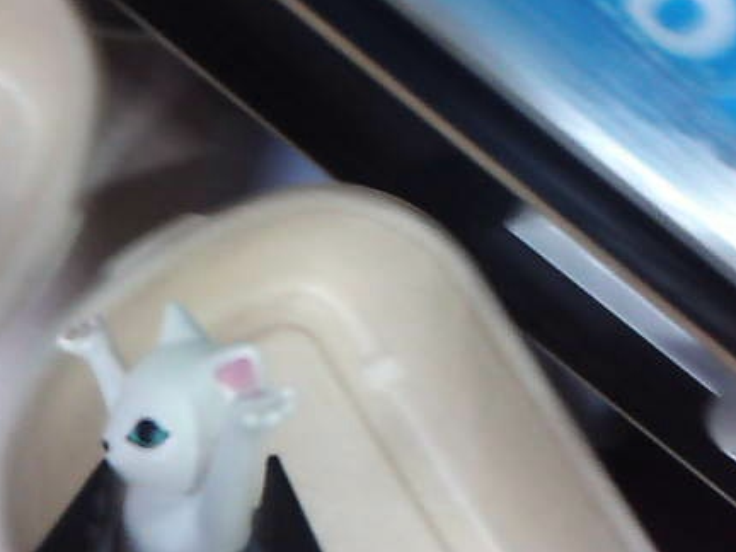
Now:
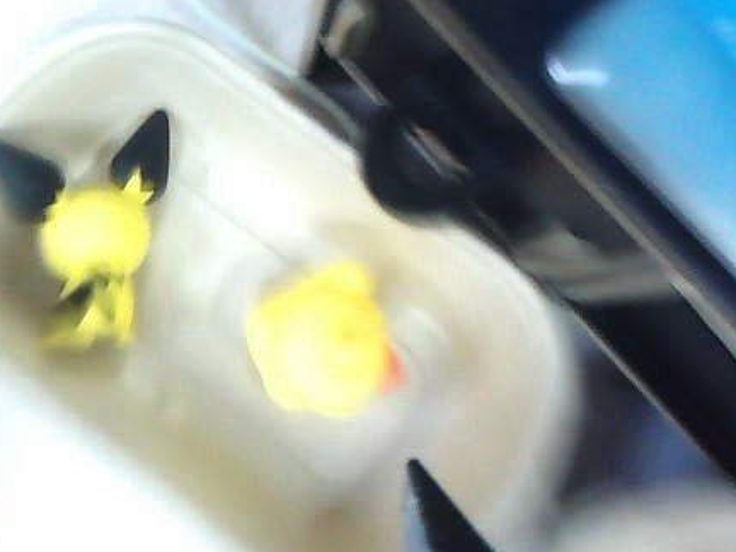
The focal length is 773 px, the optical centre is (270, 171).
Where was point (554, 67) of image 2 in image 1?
out of view
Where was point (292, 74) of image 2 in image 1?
out of view
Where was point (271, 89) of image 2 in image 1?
out of view
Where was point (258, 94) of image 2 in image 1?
out of view
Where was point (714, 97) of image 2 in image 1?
out of view
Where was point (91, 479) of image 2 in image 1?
out of view
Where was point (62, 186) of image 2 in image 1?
out of view
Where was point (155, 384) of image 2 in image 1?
out of view
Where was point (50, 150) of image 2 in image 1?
out of view
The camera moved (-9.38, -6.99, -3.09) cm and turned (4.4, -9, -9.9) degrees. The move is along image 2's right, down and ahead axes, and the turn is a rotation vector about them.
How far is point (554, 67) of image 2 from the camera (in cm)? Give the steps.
Same point in image 1: out of view, so can't triangulate
Estimated depth ≈ 15.2 cm
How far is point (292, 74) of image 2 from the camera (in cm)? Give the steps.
Same point in image 1: out of view, so can't triangulate
Estimated depth ≈ 26.6 cm
